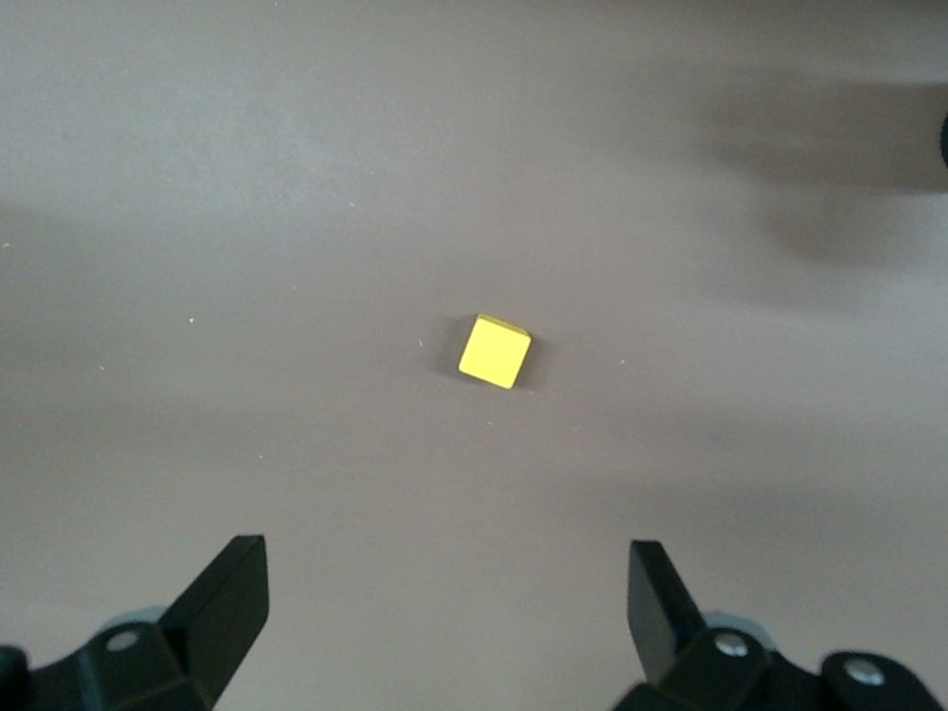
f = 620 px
Operator: How far apart are the jaw tips and the yellow block at column 496, row 348? Use a full sentence.
Robot: The gap from the gripper tips to the yellow block at column 496, row 348 is around 37.9 centimeters.
